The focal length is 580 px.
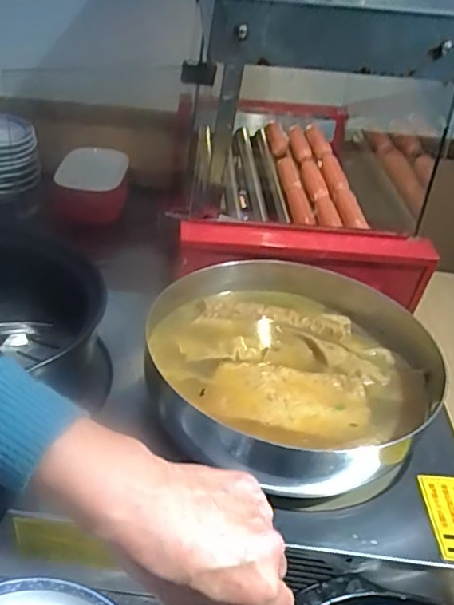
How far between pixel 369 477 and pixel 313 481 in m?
0.048

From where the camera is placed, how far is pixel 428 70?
2.354 feet

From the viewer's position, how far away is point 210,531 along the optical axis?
0.952 ft

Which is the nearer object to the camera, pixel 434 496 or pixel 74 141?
pixel 434 496

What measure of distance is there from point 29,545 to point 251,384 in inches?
10.86

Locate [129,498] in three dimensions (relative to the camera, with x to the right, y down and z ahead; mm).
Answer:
(-49, 99, 274)

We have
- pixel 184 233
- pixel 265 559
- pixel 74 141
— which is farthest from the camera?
pixel 74 141

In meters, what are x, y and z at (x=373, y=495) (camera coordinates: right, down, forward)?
(0.143, 0.194, 0.570)

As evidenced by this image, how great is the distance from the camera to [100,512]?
0.267m

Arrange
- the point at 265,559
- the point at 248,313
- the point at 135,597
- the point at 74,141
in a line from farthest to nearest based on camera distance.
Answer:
the point at 74,141 → the point at 248,313 → the point at 135,597 → the point at 265,559

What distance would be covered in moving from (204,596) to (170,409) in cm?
30.4

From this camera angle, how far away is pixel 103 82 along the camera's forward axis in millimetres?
1287

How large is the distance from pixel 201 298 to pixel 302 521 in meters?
0.281

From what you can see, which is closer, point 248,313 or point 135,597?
point 135,597

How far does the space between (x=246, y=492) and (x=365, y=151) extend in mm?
1020

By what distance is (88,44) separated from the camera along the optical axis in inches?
46.03

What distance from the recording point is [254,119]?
1191 millimetres

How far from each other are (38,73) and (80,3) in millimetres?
211

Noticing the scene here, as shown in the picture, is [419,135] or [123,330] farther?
[419,135]

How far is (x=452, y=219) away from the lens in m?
1.326

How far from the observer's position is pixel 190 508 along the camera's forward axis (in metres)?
0.292

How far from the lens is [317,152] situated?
1.122 metres

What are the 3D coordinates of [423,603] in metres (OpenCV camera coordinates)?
(0.176, 0.271, 0.504)
